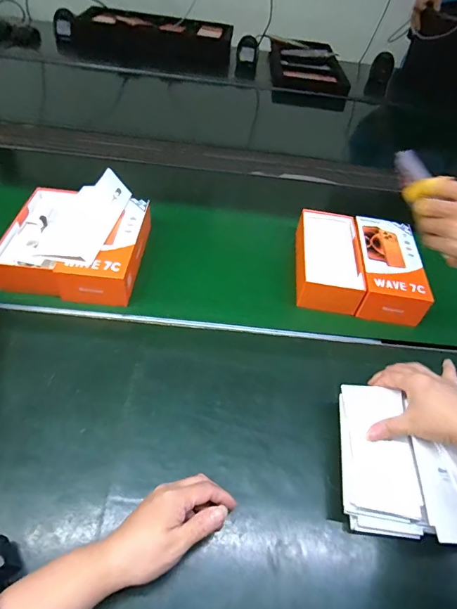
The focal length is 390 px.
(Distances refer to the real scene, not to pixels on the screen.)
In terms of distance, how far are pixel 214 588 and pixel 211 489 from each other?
8.6cm

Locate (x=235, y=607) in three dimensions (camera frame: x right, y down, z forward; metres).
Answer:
(0.006, 0.271, 0.350)

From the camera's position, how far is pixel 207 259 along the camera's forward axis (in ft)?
2.145

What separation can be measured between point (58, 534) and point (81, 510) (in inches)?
1.05

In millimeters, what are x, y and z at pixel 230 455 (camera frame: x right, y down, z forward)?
(2, 168, 437)

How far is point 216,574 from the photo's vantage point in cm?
36.4

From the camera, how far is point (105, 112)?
130.9cm

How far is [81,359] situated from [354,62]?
1.463 m

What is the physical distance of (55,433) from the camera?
421 millimetres

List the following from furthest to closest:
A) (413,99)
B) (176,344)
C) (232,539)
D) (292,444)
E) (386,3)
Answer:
(413,99), (386,3), (176,344), (292,444), (232,539)

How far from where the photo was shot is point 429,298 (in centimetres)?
53.9

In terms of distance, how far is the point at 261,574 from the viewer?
367mm

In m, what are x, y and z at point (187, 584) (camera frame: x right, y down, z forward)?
(-0.038, 0.255, 0.358)

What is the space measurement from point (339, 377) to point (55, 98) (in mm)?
1366

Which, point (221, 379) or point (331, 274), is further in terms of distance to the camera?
point (331, 274)

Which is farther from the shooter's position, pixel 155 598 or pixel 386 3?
pixel 386 3

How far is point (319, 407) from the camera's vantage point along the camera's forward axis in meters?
0.478

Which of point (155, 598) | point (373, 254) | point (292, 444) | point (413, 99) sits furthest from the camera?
point (413, 99)

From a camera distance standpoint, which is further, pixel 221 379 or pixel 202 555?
pixel 221 379

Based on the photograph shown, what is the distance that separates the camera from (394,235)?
630mm

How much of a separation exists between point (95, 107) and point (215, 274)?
3.276 ft

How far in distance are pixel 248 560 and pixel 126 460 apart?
0.156 metres

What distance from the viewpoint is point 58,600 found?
0.295 metres
